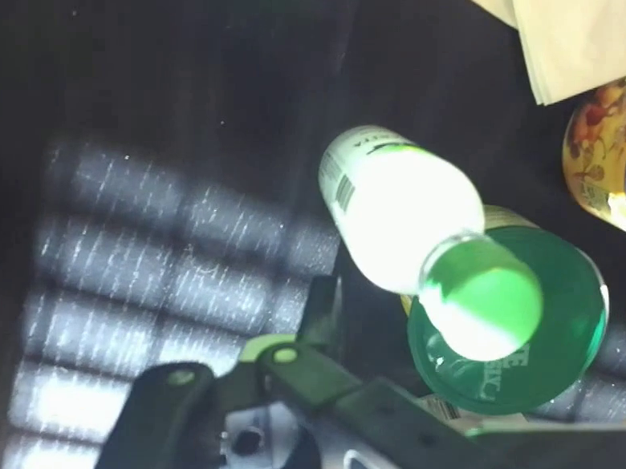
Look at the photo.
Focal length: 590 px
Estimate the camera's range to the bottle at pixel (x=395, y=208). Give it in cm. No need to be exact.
Around 18 centimetres.
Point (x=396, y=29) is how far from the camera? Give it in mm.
268 millimetres.
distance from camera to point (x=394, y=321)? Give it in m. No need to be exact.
About 0.31 metres.
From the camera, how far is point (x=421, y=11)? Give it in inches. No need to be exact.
Close to 11 inches.
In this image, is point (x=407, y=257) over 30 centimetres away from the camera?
no
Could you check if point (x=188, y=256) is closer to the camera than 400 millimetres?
yes
